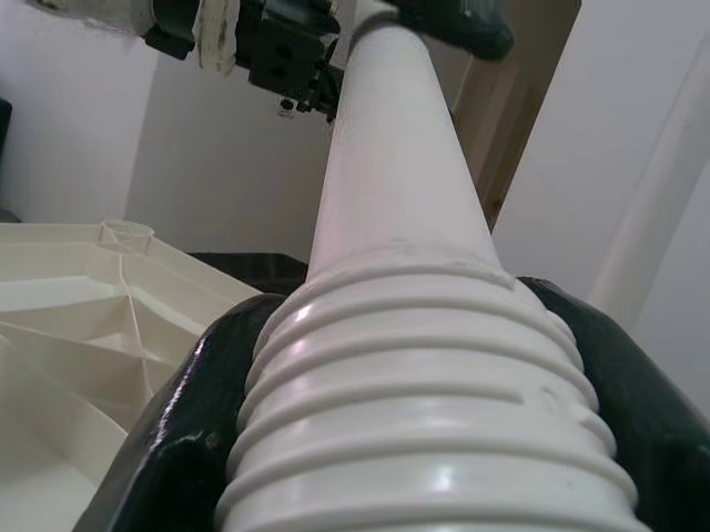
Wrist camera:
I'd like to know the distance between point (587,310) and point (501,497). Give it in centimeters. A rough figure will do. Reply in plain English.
The 3D distance between point (587,310) and point (501,497) comes to 4 cm.
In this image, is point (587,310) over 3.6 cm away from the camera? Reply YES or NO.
YES
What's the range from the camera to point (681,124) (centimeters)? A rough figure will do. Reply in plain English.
Seen from the camera, point (681,124) lies at a depth of 51 cm.
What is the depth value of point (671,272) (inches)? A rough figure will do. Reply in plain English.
From the viewpoint of this photo, point (671,272) is 19 in away.
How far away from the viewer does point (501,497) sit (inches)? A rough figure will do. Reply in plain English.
The distance between the lens and point (501,497) is 2 in.
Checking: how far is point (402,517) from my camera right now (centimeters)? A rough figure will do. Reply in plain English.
From the lens, point (402,517) is about 5 cm away.
